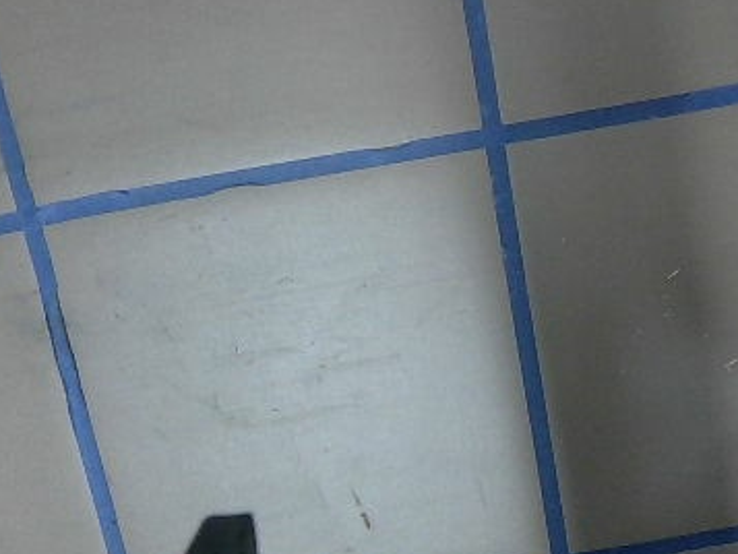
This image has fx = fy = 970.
The spot at 712,19 lies at roughly 0.46 meters from the camera.
The spot at 180,352 lies at roughly 0.52 meters from the camera.
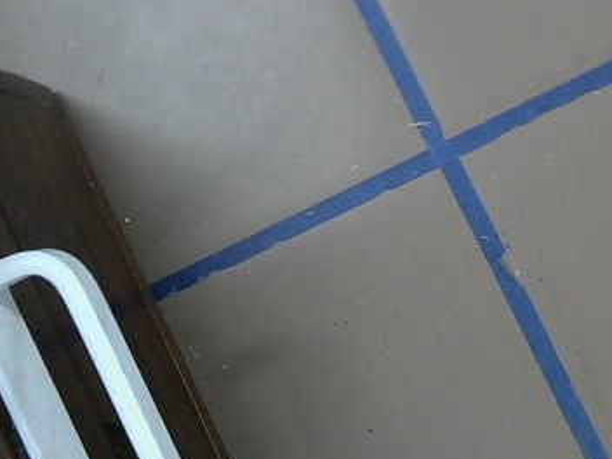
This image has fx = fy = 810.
The spot at 279,122 lies at roughly 0.39 meters from the camera.
The spot at 567,338 lies at roughly 0.37 meters from the camera.
